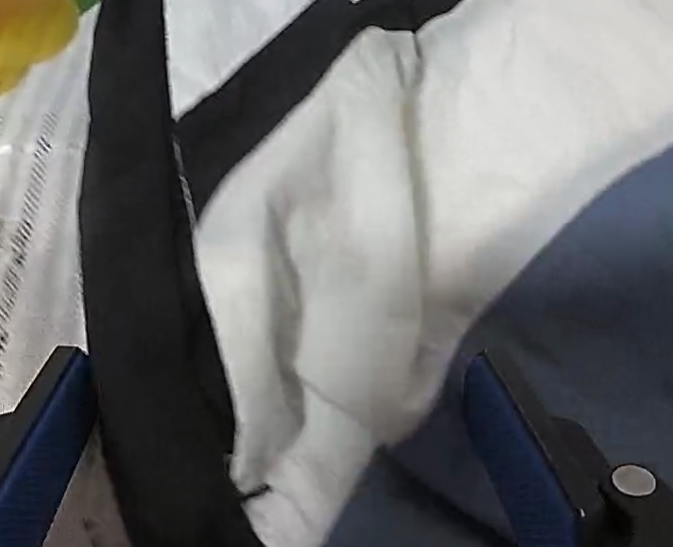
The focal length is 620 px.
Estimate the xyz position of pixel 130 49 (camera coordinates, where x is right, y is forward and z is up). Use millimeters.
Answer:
(-55, 151, 60)

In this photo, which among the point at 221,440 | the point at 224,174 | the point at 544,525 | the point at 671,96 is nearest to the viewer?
the point at 544,525

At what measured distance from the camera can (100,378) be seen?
0.11 metres

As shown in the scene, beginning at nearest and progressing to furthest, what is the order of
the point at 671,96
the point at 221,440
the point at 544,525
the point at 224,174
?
the point at 544,525 < the point at 221,440 < the point at 224,174 < the point at 671,96

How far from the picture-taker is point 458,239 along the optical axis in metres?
0.14

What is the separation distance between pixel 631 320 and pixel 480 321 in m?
0.04

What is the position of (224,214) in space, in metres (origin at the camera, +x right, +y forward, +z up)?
(-0.023, 0.127, 0.012)

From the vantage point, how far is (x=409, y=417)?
12.1 cm

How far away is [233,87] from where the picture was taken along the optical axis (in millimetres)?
149

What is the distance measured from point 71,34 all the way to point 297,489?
159mm

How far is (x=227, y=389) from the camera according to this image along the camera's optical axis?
11.3 centimetres

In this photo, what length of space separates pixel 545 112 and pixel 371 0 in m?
0.06

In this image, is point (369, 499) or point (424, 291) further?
point (424, 291)

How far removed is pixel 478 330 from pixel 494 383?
3.7 cm

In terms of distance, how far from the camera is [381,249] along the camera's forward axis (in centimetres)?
13.1

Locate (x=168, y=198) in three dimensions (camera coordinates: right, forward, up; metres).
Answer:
(-0.036, 0.128, 0.016)

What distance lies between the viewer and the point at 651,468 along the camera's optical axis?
0.12 metres

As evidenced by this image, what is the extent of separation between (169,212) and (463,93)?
0.10 meters

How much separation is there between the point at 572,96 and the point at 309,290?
0.318ft

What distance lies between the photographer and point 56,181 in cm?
15.0

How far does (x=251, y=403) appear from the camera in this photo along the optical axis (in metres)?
0.11

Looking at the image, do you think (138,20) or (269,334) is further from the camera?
(138,20)

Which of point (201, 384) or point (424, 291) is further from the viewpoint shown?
point (424, 291)
